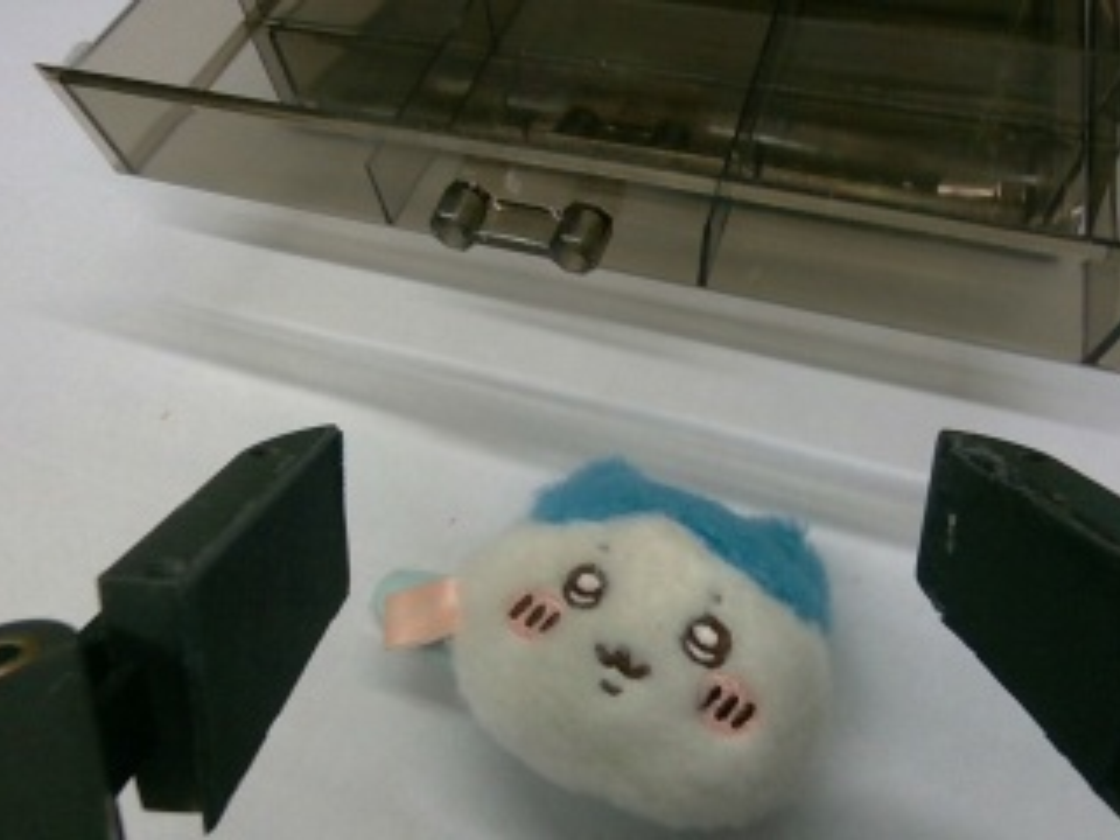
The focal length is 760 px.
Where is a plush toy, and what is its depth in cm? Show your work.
Pixel: (631, 621)
Opposite edges: (456, 574), (824, 709)
Size in the image = √((824 - 456)² + (709 - 574)²) = 392 px
True size ≈ 6.3 cm
Distance from the camera = focal length × true size / size in the image = 760 × 6.3 / 392 = 12.2 cm
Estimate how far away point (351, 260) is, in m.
0.212
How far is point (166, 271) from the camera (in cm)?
21.5
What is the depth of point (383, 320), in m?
0.199
